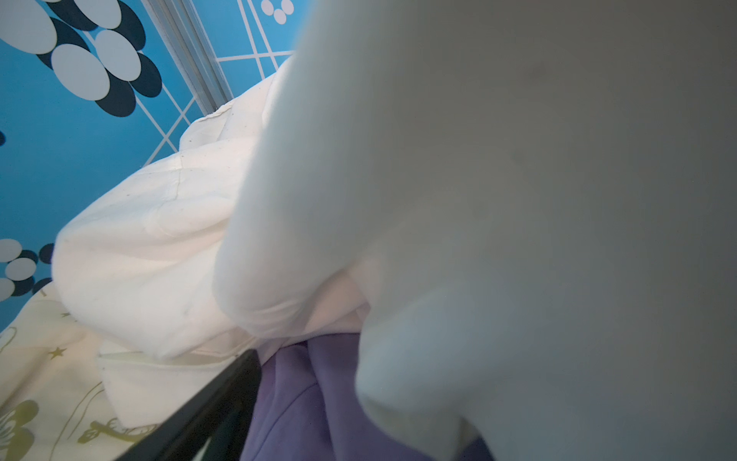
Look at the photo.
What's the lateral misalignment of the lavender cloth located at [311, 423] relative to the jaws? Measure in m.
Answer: left 0.031
